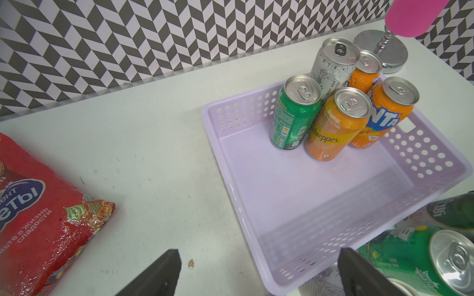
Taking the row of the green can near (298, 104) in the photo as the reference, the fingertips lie below it.
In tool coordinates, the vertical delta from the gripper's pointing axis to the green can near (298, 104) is 5 cm up.
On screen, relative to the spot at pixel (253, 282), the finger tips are higher.
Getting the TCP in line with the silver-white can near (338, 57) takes 12 cm right and 10 cm up.
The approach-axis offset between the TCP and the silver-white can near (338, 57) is 20 cm.
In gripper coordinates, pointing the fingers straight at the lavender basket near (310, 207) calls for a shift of 10 cm right and 11 cm down.
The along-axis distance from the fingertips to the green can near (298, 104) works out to 18 cm.
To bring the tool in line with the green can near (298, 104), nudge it right.
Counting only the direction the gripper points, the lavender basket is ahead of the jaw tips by 16 cm.
